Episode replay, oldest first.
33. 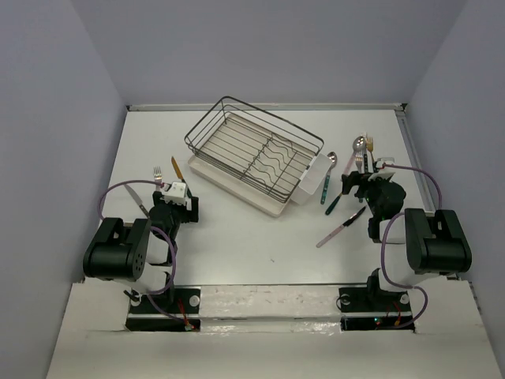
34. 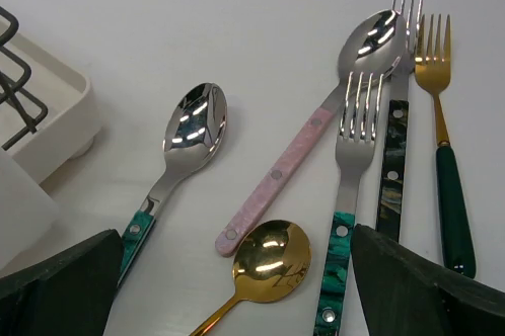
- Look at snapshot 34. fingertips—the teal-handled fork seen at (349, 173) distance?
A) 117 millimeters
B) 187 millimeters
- A)
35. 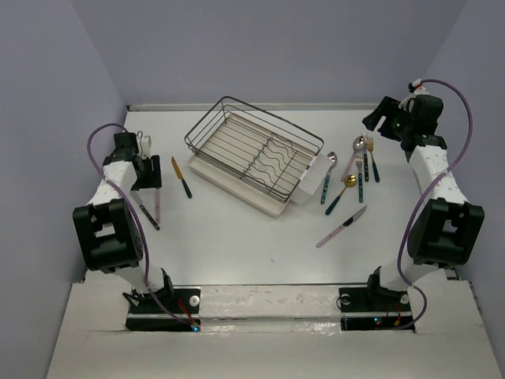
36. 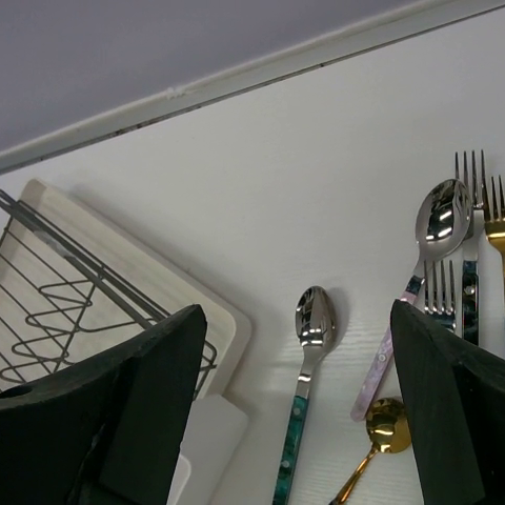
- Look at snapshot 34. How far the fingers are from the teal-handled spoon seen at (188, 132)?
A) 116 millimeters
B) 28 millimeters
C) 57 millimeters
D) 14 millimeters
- A)
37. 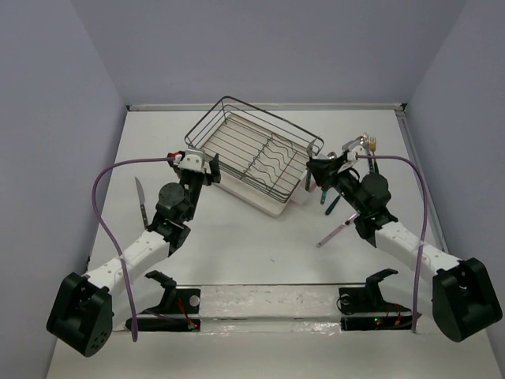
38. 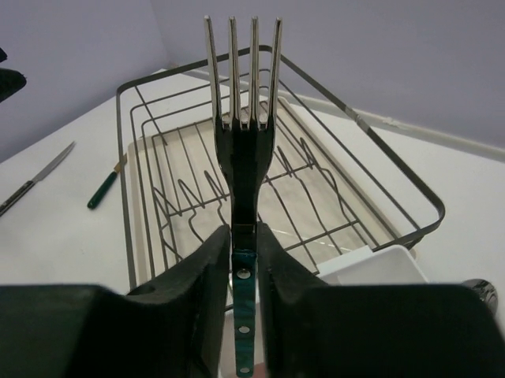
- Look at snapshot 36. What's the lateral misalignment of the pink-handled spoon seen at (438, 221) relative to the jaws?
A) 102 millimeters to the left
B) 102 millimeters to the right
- B)
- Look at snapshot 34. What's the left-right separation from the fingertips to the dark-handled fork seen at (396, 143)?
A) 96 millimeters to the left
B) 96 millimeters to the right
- B)
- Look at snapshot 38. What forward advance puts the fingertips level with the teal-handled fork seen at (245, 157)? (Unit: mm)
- 9 millimeters.
